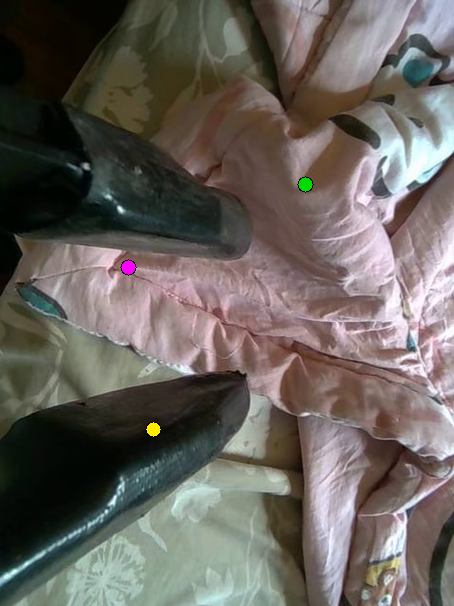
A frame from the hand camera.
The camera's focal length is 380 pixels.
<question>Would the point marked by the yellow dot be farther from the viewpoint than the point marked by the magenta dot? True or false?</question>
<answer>false</answer>
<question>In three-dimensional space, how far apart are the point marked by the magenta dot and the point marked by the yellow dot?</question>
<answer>21.5 centimetres</answer>
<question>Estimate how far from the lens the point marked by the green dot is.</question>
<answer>22.1 centimetres</answer>
